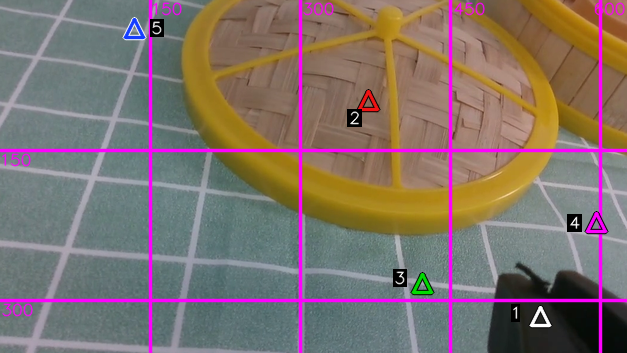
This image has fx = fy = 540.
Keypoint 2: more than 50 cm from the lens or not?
No
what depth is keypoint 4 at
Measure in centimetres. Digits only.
29.5
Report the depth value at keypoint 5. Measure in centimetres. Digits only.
31.8
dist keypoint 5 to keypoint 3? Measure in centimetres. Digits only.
21.8
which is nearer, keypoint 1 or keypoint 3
keypoint 1
